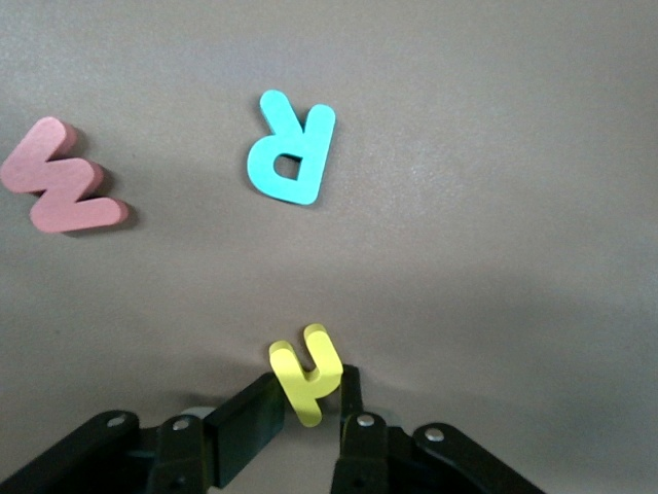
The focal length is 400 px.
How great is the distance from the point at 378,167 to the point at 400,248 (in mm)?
32

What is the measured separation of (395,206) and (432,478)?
0.089m

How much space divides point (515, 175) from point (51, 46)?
6.54 inches

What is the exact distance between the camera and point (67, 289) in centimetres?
13.2

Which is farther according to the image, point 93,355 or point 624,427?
point 624,427

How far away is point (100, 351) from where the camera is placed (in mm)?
137

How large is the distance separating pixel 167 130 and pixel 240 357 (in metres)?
0.083

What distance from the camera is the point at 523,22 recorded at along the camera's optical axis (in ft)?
0.489

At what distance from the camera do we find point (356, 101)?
0.464 feet

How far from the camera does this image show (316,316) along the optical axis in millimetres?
150

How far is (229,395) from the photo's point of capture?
14.8cm

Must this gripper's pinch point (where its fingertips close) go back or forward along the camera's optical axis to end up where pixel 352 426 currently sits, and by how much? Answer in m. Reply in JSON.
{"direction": "back", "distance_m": 0.049}

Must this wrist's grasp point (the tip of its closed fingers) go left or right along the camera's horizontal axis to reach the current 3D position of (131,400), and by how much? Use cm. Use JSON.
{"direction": "left", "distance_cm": 6.2}

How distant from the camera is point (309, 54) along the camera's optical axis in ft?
0.446

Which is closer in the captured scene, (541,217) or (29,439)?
(29,439)

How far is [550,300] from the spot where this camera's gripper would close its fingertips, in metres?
0.112

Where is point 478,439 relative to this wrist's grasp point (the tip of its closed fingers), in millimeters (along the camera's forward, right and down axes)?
(8, 74, 20)

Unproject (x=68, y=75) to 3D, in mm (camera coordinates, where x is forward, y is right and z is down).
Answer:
(123, -82, -55)

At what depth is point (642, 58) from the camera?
0.528 feet

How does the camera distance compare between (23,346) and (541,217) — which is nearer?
(23,346)

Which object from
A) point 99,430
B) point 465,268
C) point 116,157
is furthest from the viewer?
point 465,268

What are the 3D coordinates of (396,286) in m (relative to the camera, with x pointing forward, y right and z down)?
(0.155, 0.025, 0.014)

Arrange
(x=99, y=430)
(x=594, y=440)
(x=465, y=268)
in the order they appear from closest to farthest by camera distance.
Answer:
(x=99, y=430) < (x=465, y=268) < (x=594, y=440)

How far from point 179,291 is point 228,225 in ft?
0.094

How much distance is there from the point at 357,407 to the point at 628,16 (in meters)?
0.182

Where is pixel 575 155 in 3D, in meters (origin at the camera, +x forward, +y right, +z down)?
(0.162, 0.099, -0.039)

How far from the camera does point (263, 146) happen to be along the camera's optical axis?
13.1 centimetres
